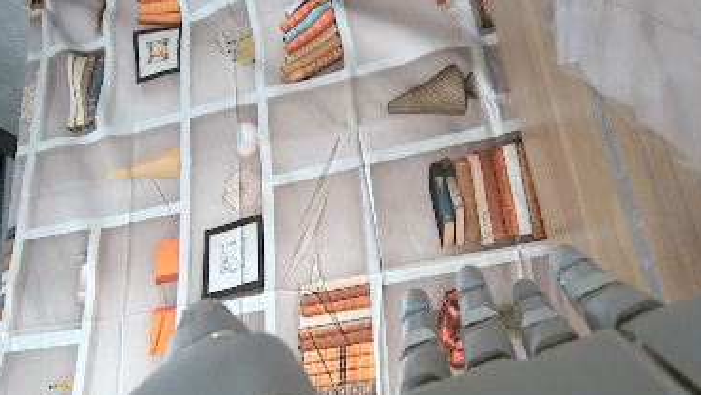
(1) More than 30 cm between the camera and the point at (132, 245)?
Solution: Yes.
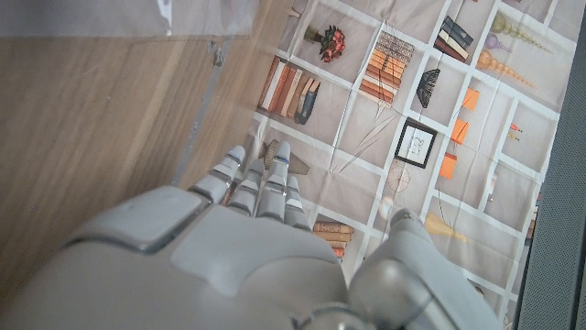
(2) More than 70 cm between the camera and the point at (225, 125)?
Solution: No.
